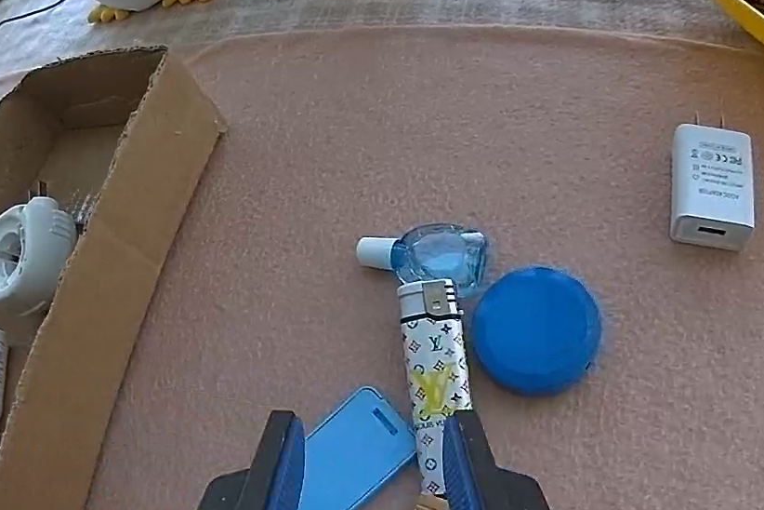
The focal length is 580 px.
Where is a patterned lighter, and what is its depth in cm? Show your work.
Position in the image: (433, 340)
Opposite edges: (412, 408), (470, 404)
Size in pixels = √((470 − 412)² + (408 − 404)²) = 58 px
True size ≈ 2.2 cm
Distance from the camera = focal length × true size ÷ size in pixels = 580 × 2.2 ÷ 58 = 22.0 cm
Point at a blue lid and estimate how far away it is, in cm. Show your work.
Position in the image: (536, 328)
Opposite edges: (484, 295), (589, 365)
Size in pixels = √((589 − 484)² + (365 − 295)²) = 126 px
True size ≈ 4.8 cm
Distance from the camera = focal length × true size ÷ size in pixels = 580 × 4.8 ÷ 126 = 22.1 cm
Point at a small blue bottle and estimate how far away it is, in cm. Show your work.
Position in the image: (433, 251)
Opposite edges: (360, 239), (486, 266)
Size in pixels = √((486 − 360)² + (266 − 239)²) = 129 px
True size ≈ 5.6 cm
Distance from the camera = focal length × true size ÷ size in pixels = 580 × 5.6 ÷ 129 = 25.2 cm
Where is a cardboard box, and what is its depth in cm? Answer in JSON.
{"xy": [102, 109], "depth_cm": 34.5}
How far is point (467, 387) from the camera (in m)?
0.21
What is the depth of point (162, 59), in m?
0.26
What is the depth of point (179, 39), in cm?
38.8
